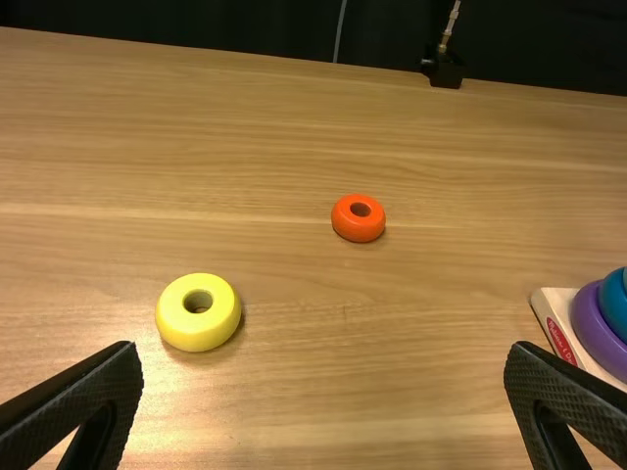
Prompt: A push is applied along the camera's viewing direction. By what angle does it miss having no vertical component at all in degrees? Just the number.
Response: 44

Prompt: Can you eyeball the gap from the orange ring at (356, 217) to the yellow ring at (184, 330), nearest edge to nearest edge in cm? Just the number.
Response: 10.1

